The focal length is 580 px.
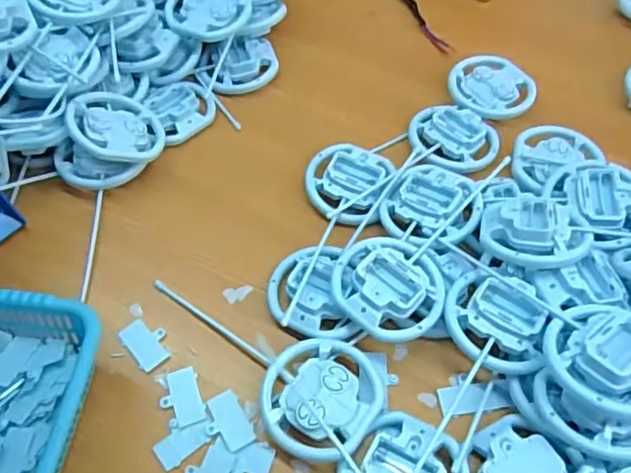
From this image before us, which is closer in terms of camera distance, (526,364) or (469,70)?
(526,364)

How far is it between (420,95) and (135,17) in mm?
365

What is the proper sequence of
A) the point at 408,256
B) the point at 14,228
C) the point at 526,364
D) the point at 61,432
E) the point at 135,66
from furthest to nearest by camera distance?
1. the point at 135,66
2. the point at 14,228
3. the point at 408,256
4. the point at 526,364
5. the point at 61,432

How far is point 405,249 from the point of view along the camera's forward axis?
22.26 inches

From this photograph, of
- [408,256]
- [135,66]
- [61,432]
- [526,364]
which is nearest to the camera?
[61,432]

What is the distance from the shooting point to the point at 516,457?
1.516 ft

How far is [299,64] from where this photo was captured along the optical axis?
779 mm

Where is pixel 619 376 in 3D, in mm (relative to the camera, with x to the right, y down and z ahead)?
(229, 106, 434)

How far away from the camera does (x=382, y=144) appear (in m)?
0.69

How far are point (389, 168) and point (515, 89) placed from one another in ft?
0.69

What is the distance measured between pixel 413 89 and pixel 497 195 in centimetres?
20.6

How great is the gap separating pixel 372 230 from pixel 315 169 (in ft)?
0.34

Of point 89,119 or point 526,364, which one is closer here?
point 526,364

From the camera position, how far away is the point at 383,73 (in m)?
0.77

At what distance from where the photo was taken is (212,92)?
0.73m

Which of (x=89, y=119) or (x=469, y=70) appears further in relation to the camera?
(x=469, y=70)

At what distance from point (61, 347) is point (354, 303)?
0.26 meters

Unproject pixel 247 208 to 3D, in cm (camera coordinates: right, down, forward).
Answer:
(-7.6, -3.2, 65.0)

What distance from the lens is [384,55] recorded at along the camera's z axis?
79.5cm

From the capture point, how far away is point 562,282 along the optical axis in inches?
20.46

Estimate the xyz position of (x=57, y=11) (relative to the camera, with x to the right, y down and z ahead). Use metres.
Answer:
(-0.292, -0.255, 0.653)

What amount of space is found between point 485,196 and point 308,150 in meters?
0.21

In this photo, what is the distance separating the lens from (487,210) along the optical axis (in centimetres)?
59.4
